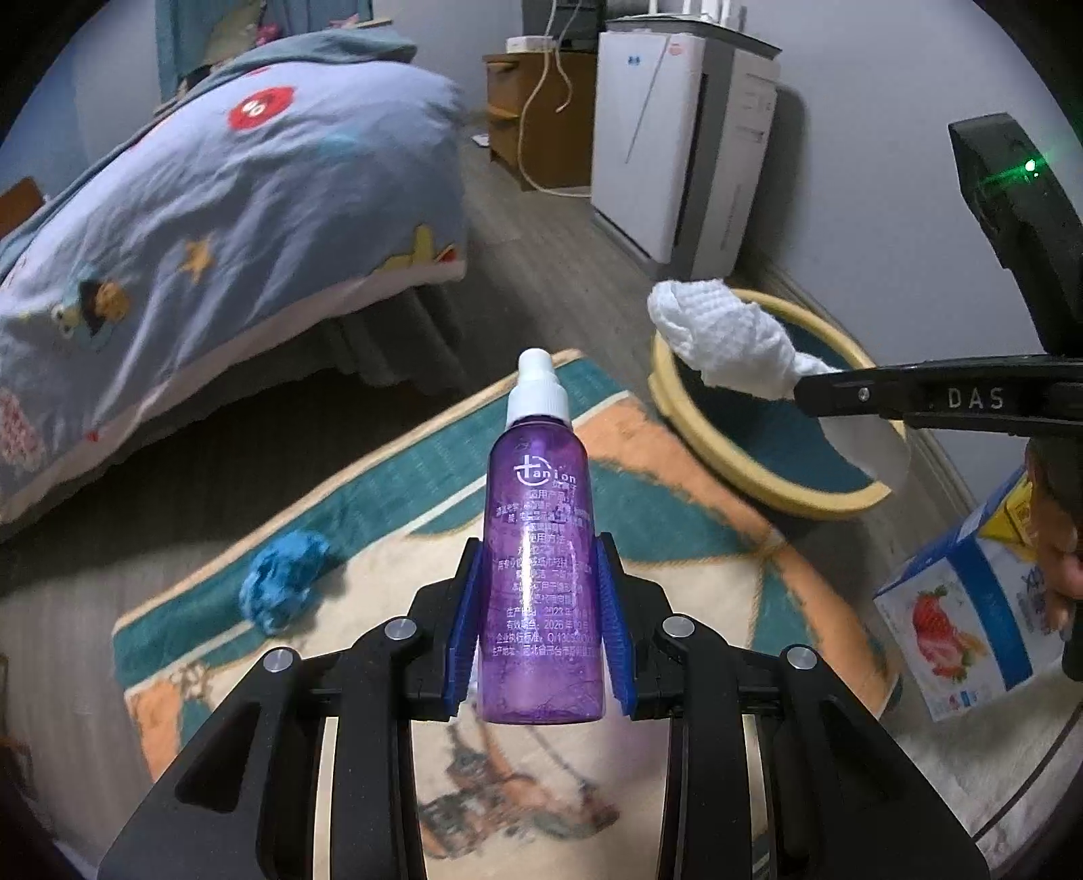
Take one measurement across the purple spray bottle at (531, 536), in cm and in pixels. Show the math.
True size ≈ 2.8 cm
Endpoints: (484, 539), (594, 533)
Size in the image = sqrt((594 - 484)^2 + (539 - 533)^2) = 110 px
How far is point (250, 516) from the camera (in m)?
0.516
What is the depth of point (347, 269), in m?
0.318
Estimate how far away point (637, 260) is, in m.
0.903
